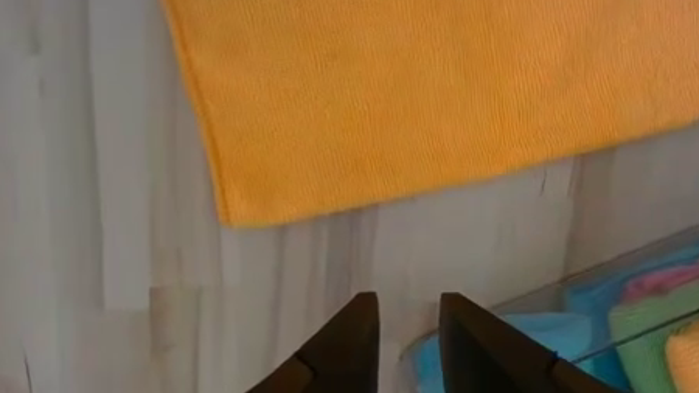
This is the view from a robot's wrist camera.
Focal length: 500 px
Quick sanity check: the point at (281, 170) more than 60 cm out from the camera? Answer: No.
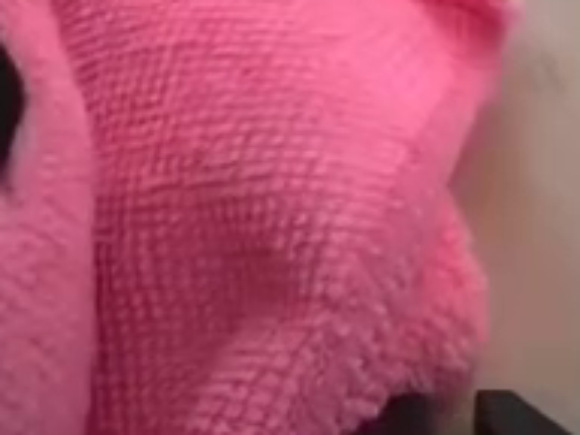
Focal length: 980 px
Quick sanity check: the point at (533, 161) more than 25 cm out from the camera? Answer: No.
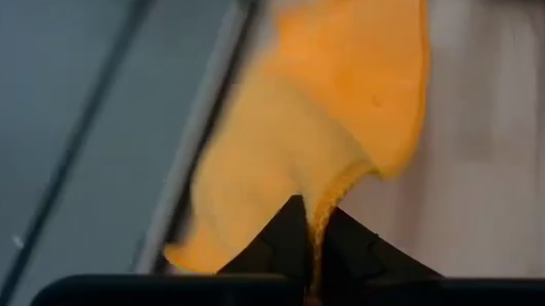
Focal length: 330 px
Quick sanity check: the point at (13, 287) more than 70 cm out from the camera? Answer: No.
